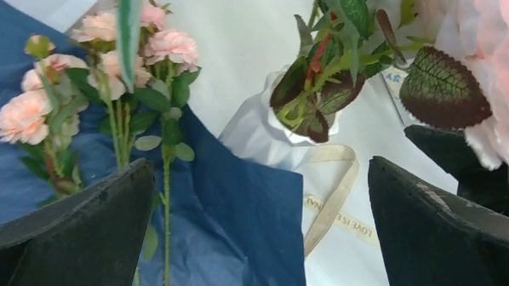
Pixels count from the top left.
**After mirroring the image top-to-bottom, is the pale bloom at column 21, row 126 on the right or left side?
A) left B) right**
A

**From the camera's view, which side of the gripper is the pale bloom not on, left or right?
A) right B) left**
A

